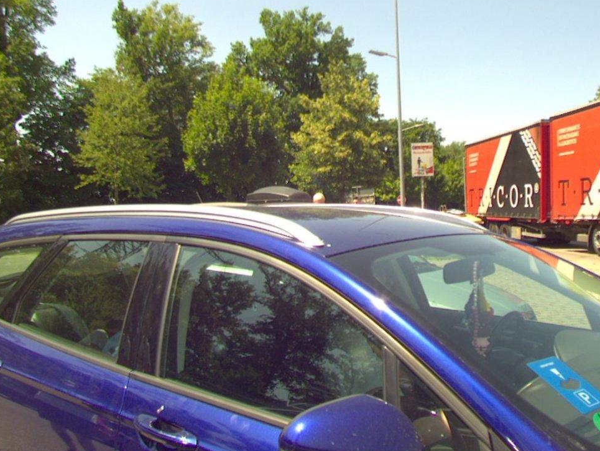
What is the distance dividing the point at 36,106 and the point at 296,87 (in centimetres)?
3539

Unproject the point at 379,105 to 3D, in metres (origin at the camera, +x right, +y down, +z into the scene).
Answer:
(3.08, -4.54, 23.99)

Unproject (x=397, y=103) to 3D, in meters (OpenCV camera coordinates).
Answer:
(4.27, -5.18, 26.95)

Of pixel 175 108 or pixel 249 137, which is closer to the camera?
pixel 249 137

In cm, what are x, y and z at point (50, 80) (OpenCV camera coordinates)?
(-1752, -991, 4338)

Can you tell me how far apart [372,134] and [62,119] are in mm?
23622

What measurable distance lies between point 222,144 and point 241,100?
114 inches

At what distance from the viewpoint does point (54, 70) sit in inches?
1687

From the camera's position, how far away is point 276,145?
3632 centimetres

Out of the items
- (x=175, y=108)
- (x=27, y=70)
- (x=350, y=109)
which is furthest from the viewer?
(x=175, y=108)

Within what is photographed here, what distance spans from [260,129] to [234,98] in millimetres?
2569

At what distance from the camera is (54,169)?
40.9m

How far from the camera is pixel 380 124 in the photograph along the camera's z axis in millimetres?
24277

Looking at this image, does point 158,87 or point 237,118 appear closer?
point 237,118

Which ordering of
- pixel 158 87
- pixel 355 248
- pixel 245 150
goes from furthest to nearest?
pixel 158 87 → pixel 245 150 → pixel 355 248

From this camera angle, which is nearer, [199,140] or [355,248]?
[355,248]

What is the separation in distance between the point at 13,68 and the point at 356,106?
22.1 m

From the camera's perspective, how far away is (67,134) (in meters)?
37.3

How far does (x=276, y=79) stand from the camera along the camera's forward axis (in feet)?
227

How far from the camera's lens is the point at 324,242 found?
2.58 m

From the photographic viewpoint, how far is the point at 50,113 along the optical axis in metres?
38.2

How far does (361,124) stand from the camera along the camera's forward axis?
2446 centimetres

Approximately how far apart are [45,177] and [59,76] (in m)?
8.68
